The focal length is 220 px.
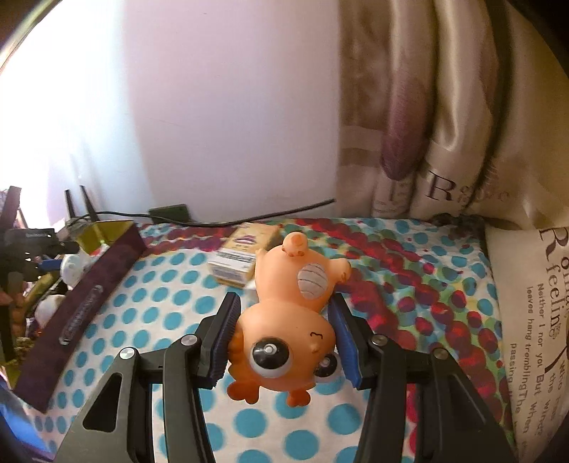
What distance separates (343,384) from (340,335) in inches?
3.22

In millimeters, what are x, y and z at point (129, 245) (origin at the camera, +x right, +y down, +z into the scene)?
(-230, 4, 267)

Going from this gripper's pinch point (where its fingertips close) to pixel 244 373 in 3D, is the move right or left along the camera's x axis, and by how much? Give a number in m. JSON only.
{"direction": "left", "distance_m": 0.018}

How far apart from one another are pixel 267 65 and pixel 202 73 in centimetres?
9.7

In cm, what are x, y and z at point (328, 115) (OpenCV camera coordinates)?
(5.9, -16.8, 25.3)

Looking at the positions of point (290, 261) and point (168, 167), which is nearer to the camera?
point (290, 261)

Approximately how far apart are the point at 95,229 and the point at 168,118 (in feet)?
0.831

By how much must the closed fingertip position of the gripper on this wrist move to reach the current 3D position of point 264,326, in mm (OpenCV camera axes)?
(-9, -2, -44)

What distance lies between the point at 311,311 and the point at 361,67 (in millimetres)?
278

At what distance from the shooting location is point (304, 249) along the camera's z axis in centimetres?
11.1

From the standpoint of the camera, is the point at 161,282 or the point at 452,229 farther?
the point at 452,229

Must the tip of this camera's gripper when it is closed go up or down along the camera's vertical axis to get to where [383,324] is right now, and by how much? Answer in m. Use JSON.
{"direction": "down", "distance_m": 0.035}

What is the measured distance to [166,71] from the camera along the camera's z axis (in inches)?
8.79

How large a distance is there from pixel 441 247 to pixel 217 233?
328 mm

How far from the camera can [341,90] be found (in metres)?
0.215

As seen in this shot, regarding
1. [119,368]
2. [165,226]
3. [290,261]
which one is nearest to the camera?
[119,368]

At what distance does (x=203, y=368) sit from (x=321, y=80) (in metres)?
0.312

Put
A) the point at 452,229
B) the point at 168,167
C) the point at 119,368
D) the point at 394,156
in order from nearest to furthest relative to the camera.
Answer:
the point at 119,368 → the point at 394,156 → the point at 452,229 → the point at 168,167

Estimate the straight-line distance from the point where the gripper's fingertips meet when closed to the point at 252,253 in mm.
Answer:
108

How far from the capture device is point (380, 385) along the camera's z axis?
0.052m

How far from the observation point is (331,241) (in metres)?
0.278

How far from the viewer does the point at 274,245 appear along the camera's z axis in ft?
0.832

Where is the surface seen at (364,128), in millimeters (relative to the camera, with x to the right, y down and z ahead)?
(105, -148, 244)

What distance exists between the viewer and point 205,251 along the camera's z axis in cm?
28.9

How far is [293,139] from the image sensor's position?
279mm

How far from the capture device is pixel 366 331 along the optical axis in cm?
8.1

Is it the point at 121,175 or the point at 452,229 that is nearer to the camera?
the point at 452,229
